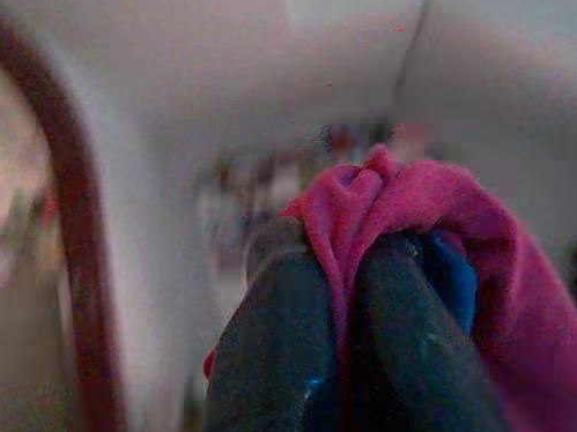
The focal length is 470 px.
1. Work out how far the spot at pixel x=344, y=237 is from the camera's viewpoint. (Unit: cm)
7.4 centimetres
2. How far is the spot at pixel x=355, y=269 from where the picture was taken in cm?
7.0 centimetres
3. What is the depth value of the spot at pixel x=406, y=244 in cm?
8.0 centimetres
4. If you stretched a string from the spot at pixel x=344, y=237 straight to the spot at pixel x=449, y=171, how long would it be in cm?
3.3 centimetres
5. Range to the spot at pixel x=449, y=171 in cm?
9.3 centimetres
